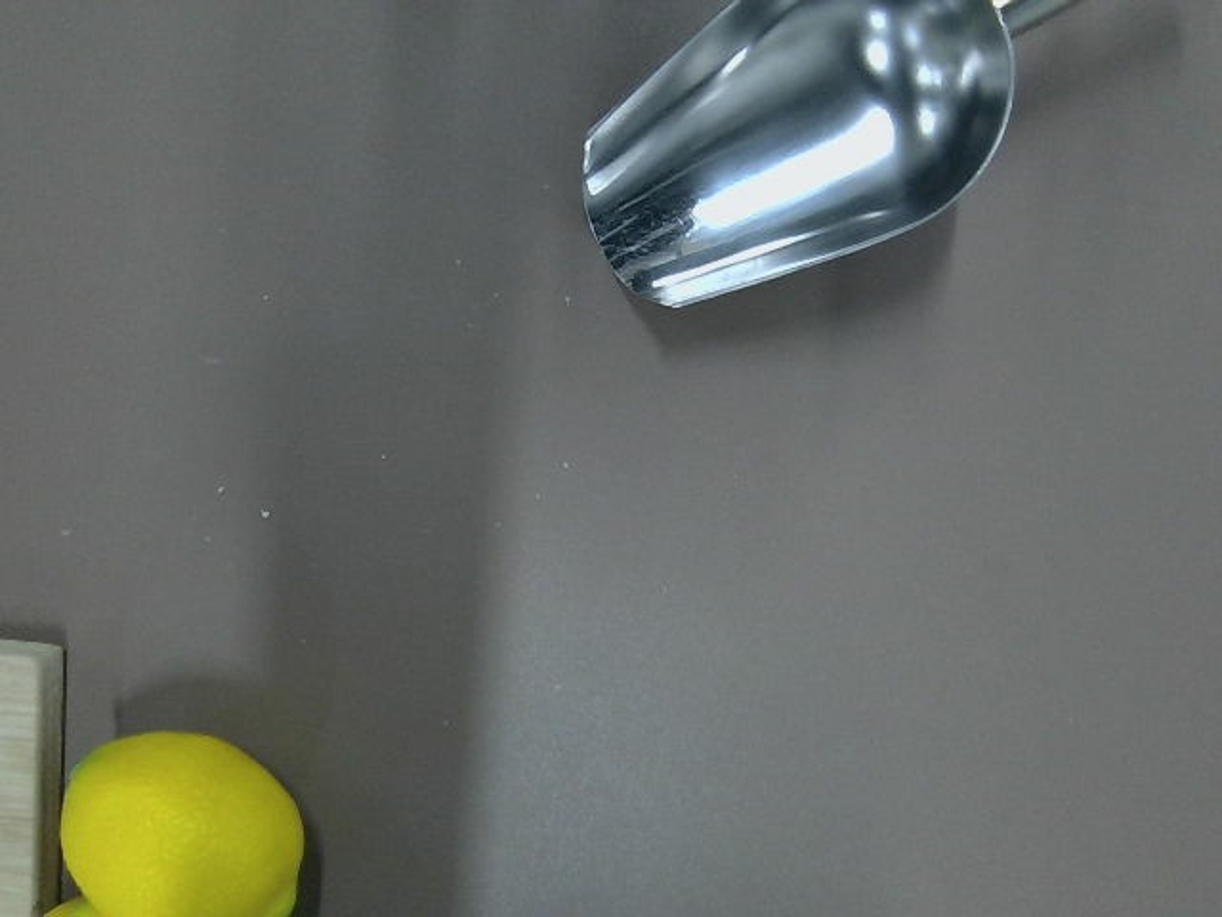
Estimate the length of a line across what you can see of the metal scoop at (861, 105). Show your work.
Physical size ≈ 14.8 cm
Opposite edges: (583, 194), (1012, 57)
Size in pixels = √((1012 - 583)² + (194 - 57)²) = 450 px
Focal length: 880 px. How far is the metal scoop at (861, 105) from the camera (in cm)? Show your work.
Distance = focal length × physical size / size in pixels = 880 × 14.8 / 450 = 28.9 cm
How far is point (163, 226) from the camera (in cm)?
33.7
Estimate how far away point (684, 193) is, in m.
0.311
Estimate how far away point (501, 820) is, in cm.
35.0
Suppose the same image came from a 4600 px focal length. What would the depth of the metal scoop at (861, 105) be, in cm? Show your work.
Distance = focal length × physical size / size in pixels = 4600 × 14.8 / 450 = 151.3 cm
